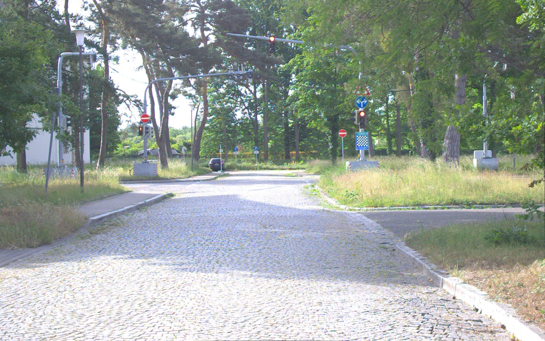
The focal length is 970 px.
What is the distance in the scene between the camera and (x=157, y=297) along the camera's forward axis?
409 inches

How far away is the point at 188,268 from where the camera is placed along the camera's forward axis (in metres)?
13.1

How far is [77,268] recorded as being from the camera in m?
13.6

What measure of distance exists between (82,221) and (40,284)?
866cm

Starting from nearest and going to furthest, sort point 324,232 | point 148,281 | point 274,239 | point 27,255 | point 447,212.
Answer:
point 148,281 → point 27,255 → point 274,239 → point 324,232 → point 447,212

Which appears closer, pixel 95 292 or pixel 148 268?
pixel 95 292

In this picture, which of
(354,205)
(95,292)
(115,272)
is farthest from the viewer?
(354,205)

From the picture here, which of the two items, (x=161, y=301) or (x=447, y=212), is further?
(x=447, y=212)

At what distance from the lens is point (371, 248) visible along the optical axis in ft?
52.5

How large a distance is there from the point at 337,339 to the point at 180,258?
640 cm

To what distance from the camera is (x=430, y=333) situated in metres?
8.17

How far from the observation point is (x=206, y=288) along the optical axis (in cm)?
1111

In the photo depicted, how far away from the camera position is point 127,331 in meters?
8.46

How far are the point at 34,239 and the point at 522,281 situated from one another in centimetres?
1009

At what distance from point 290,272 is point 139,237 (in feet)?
21.0

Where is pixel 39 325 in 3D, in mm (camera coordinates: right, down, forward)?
(-2111, 1438, 8885)

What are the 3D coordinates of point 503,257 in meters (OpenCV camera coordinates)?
(2.92, 1.13, 12.21)

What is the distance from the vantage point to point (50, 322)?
900cm

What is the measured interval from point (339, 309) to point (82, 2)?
183ft

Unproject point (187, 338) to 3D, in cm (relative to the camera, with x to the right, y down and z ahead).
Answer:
(-69, 141, 806)

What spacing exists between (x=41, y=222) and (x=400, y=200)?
12112 mm

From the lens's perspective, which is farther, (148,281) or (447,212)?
(447,212)

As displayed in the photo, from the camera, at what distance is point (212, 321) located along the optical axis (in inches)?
348
